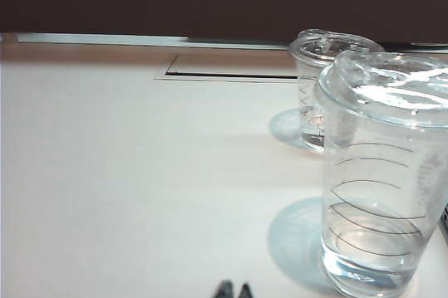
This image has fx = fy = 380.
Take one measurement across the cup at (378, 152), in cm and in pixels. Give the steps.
True size: about 15.0 cm
Edge pixels: (322, 256), (429, 59)
Apparent size = sqrt((429 - 322)^2 + (256 - 59)^2) = 224 px
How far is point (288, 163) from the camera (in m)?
0.40
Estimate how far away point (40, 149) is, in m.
0.40
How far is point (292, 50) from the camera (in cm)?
36.9
